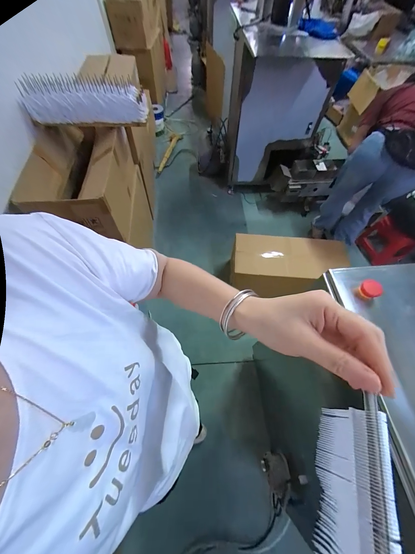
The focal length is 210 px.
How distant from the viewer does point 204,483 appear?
1129mm

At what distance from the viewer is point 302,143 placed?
1582mm

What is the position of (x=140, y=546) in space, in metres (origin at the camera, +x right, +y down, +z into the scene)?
(-0.306, 1.228, 0.962)

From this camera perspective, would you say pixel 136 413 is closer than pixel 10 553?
No

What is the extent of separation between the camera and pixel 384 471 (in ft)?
0.458

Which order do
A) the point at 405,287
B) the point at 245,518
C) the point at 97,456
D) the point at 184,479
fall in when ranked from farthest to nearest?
the point at 184,479, the point at 245,518, the point at 405,287, the point at 97,456

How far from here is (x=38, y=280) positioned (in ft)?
0.602

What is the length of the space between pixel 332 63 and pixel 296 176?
0.646m

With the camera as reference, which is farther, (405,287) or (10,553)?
(405,287)

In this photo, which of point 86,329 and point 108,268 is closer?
point 86,329

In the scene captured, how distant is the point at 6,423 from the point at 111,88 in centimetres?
118.7

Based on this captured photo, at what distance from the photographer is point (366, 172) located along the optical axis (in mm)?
1144

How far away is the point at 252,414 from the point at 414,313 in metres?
1.141

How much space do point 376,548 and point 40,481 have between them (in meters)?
0.227

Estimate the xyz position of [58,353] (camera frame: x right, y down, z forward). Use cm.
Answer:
(-12.8, 6.6, 18.2)

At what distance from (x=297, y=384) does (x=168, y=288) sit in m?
1.236

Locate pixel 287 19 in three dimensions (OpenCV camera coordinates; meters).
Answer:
(0.437, -1.401, 1.149)

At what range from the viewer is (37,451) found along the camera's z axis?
156 millimetres

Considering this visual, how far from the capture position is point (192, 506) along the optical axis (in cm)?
106.4

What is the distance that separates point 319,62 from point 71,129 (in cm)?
130.1

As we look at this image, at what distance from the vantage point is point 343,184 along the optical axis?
1.262 meters

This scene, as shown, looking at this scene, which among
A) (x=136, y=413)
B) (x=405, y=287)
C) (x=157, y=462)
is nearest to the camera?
(x=136, y=413)

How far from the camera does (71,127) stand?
105.1 cm
